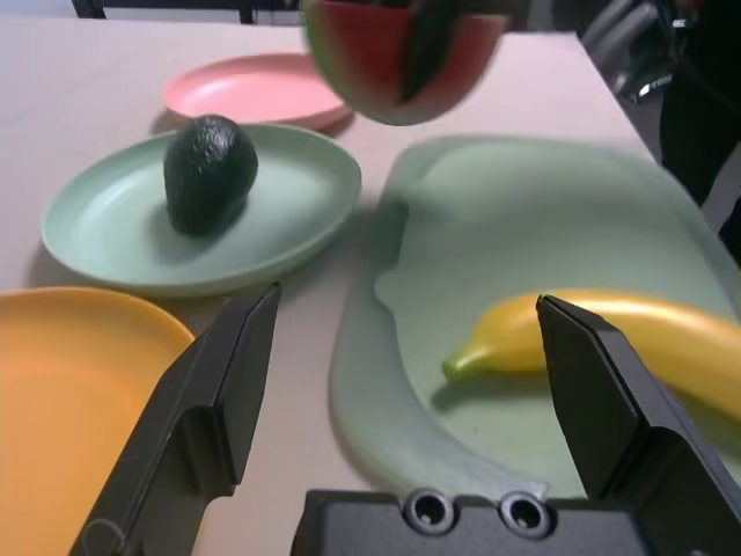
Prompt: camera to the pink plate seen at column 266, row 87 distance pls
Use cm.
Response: 48.8cm

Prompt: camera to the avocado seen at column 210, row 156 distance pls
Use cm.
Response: 27.8cm

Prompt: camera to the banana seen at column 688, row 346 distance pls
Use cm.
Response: 18.6cm

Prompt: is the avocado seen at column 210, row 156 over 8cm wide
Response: No

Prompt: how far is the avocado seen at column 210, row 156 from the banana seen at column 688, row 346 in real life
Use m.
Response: 0.267m

